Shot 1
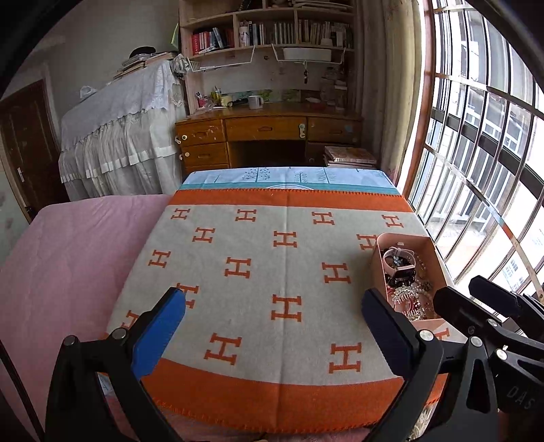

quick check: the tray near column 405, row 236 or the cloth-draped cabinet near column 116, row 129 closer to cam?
the tray
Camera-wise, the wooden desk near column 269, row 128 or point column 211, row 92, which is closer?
the wooden desk near column 269, row 128
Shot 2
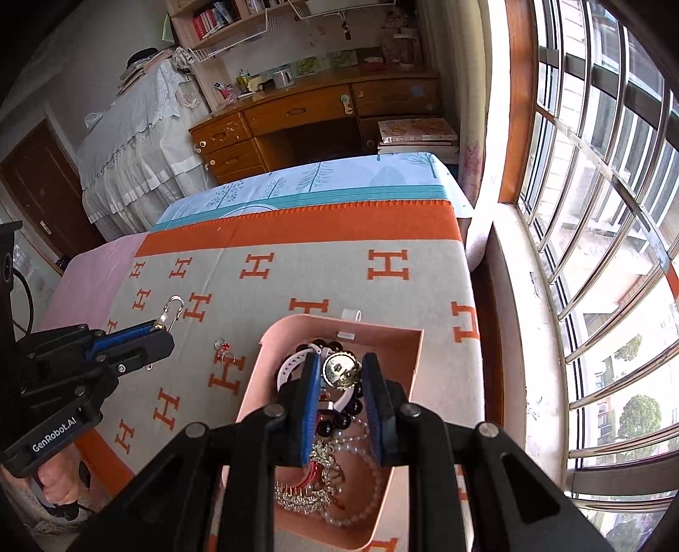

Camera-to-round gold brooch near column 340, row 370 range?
11.8 centimetres
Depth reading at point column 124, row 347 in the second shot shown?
10.6 centimetres
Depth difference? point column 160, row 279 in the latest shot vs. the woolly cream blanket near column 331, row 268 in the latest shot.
8.4 centimetres
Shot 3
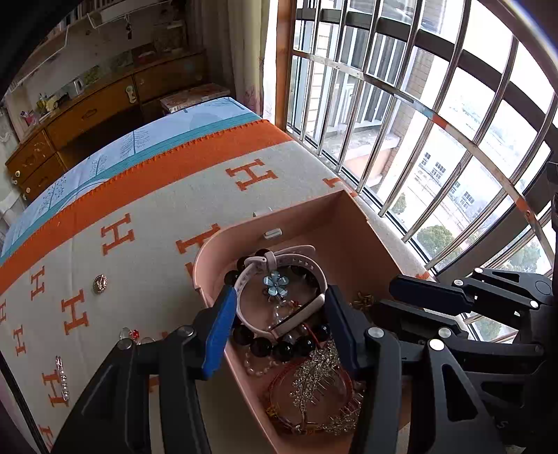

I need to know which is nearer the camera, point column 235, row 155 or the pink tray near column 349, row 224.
the pink tray near column 349, row 224
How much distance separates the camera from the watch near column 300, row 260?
15.8 centimetres
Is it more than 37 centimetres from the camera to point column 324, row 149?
yes
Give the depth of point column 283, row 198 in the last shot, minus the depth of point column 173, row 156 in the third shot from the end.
-109.9 centimetres
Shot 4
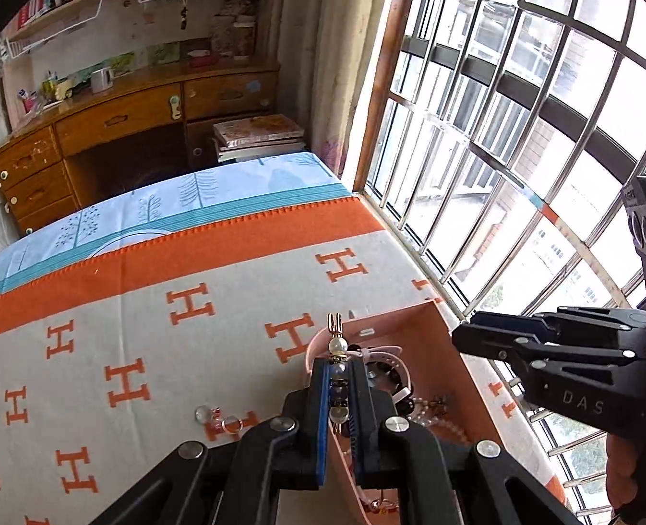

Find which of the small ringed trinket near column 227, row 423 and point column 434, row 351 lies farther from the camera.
point column 434, row 351
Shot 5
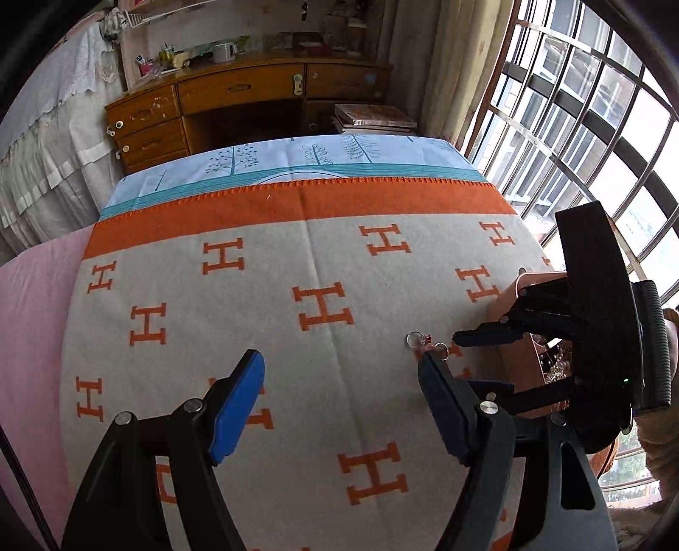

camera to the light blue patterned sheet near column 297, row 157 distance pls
36.0 centimetres
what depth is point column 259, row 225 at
27.5 centimetres
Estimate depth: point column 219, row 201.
29.3 centimetres
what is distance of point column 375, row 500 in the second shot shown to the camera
15.6 centimetres
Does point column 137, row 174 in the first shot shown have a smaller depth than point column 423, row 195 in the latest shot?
no
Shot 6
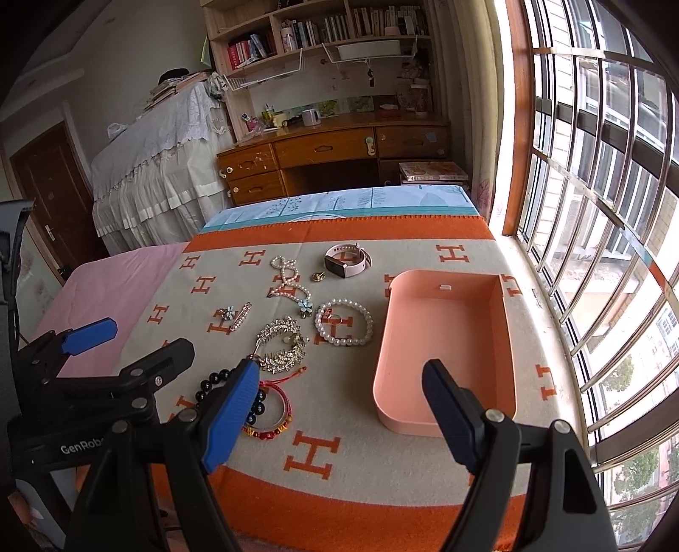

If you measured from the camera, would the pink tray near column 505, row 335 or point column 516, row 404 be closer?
point column 516, row 404
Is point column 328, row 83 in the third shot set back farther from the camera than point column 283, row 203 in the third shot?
yes
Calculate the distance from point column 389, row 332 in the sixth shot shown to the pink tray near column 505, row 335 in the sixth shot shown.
12.5 centimetres
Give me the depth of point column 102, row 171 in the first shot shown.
120.6 centimetres
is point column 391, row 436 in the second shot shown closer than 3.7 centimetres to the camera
no
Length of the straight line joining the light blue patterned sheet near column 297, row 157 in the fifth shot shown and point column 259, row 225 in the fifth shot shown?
15.8 centimetres
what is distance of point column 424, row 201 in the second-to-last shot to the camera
32.4 centimetres
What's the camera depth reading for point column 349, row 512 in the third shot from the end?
16.7 centimetres
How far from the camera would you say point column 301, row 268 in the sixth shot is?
41.0 centimetres
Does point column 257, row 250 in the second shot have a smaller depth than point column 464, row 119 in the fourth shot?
yes
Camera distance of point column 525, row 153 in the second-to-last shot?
57.4 centimetres
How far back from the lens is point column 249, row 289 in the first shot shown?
33.4 centimetres
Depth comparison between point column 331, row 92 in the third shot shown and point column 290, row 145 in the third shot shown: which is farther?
point column 331, row 92 in the third shot shown
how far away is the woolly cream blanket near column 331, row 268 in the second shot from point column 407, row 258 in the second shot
8.9 centimetres
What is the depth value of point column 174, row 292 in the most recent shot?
43.6 centimetres
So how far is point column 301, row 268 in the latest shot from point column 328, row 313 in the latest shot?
11.0 centimetres
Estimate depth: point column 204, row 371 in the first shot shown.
23.2 centimetres
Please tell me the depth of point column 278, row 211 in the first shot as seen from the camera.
48.1 centimetres
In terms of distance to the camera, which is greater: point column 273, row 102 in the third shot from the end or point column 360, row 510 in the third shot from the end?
point column 273, row 102 in the third shot from the end
